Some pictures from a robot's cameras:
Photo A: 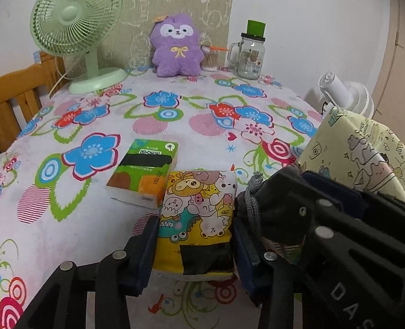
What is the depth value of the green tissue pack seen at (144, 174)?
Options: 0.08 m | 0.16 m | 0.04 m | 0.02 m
0.16 m
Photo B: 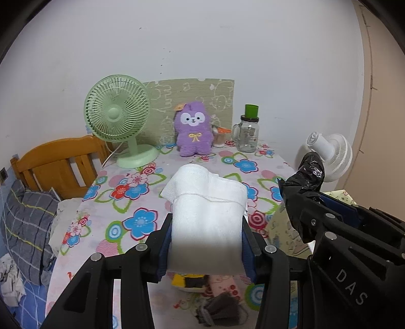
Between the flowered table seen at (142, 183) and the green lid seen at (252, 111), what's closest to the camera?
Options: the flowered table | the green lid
the flowered table
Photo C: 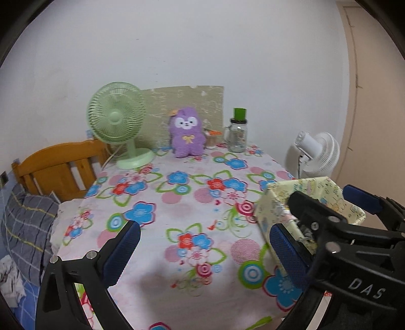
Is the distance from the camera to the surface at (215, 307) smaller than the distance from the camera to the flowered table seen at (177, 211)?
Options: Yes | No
Yes
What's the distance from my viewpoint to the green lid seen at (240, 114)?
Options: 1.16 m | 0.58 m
0.58 m
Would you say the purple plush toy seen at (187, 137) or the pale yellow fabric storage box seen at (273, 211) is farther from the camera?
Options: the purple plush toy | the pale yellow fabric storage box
the purple plush toy
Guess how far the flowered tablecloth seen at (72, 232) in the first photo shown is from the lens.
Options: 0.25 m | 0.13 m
0.13 m
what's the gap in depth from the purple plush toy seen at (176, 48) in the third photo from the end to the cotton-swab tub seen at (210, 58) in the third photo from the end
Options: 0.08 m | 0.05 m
0.08 m
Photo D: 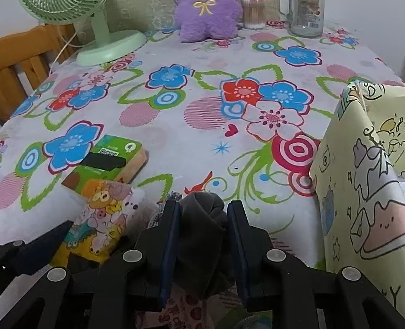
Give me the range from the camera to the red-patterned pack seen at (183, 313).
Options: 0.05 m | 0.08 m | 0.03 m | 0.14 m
0.14 m
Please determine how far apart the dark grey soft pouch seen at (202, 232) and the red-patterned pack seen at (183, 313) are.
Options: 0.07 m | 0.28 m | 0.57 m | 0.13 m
0.07 m
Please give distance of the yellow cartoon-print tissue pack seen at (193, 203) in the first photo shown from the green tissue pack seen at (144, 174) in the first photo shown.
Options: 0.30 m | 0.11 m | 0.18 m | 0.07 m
0.07 m
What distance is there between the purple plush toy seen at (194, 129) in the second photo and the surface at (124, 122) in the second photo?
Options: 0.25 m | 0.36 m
0.25 m
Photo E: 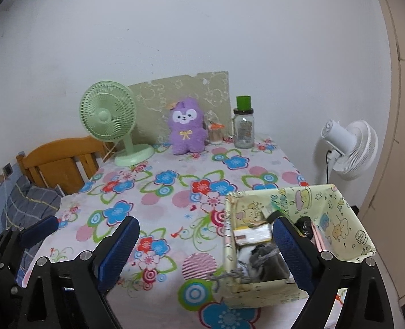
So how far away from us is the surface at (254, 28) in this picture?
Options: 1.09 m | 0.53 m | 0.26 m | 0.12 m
0.53 m
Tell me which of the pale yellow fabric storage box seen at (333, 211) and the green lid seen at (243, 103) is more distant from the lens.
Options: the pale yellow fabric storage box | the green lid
the green lid
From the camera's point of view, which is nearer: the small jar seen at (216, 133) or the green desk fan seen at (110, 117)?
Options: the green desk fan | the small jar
the green desk fan
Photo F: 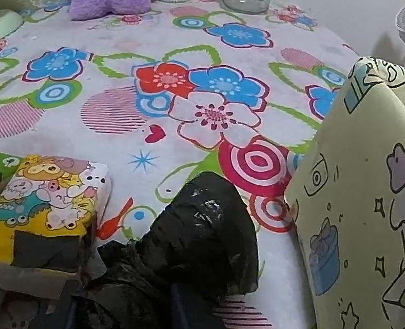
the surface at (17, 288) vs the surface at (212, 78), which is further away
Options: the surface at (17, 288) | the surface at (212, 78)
the surface at (212, 78)
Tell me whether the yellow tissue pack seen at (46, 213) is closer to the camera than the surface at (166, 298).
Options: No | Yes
No
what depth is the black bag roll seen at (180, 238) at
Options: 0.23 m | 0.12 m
0.12 m
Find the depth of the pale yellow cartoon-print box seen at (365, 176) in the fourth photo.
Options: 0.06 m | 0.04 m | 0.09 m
0.09 m
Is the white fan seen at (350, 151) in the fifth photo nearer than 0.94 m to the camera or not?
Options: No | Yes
Yes
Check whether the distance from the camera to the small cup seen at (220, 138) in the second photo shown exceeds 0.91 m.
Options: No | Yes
No
